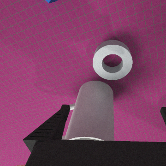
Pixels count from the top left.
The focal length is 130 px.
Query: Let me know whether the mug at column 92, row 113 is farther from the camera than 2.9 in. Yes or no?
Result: yes
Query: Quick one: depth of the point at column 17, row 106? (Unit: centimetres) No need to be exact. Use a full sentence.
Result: Relative to the camera, the point at column 17, row 106 sits at a depth of 32 cm.
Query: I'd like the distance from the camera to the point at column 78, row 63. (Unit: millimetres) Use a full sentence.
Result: In this image, the depth of the point at column 78, row 63 is roughly 217 mm.
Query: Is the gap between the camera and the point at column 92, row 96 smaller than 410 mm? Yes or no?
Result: yes
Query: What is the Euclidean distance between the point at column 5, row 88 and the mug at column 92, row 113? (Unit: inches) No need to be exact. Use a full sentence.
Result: The actual distance between the point at column 5, row 88 and the mug at column 92, row 113 is close to 8 in.
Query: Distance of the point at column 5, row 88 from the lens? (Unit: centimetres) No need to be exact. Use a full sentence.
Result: The estimated depth of the point at column 5, row 88 from the camera is 29 cm.
